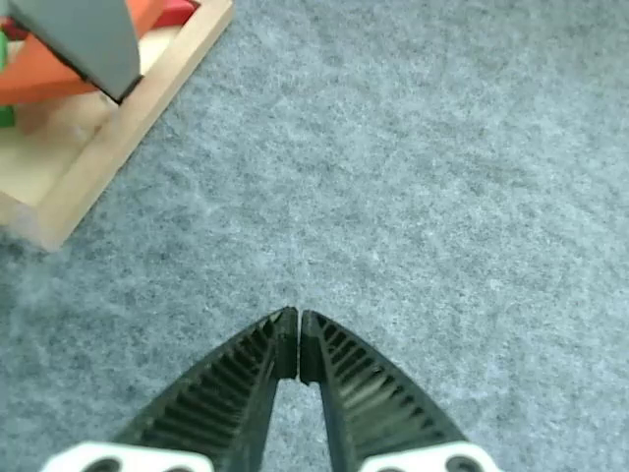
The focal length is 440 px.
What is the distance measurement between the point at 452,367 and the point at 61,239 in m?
0.139

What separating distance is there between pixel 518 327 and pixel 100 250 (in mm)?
152

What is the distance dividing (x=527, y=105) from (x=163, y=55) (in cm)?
15.7

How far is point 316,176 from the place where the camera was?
0.564 ft

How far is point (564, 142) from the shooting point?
0.200 m

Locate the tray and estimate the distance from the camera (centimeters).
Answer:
[128,118], 16.0 centimeters

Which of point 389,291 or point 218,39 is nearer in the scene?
point 389,291

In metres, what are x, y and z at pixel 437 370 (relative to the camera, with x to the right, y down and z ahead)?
(0.039, 0.047, 0.157)

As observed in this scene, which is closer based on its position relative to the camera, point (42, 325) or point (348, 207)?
point (42, 325)

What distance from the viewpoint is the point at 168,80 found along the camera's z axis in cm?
16.4

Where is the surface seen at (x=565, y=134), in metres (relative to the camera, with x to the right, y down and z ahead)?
(0.108, -0.046, 0.201)

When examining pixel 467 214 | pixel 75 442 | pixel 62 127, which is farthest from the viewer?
pixel 467 214

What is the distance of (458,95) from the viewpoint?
19.7 cm

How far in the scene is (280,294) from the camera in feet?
0.509

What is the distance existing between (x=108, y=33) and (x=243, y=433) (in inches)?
4.27

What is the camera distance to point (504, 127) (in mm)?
196

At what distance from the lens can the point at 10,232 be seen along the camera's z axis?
0.145 meters

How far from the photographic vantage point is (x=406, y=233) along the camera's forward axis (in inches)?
6.75
